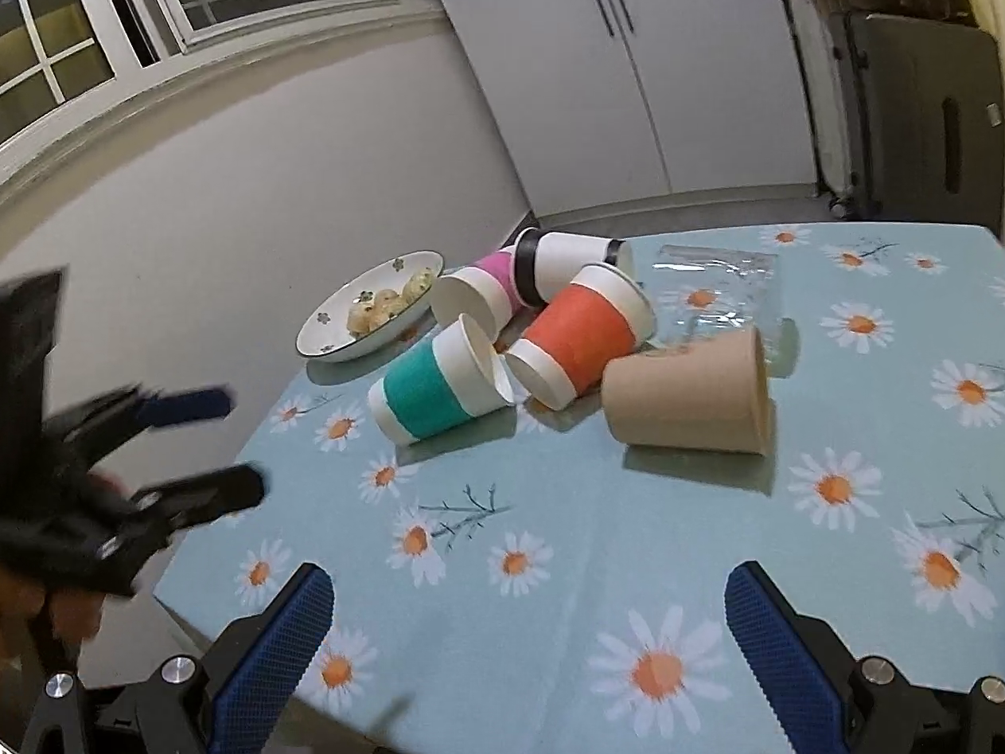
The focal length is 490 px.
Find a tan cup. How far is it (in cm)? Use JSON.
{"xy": [688, 396], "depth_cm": 23.8}
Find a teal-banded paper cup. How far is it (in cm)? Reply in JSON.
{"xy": [449, 382], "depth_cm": 32.5}
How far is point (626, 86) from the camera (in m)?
1.186
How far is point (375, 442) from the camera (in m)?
0.398
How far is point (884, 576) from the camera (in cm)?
17.9
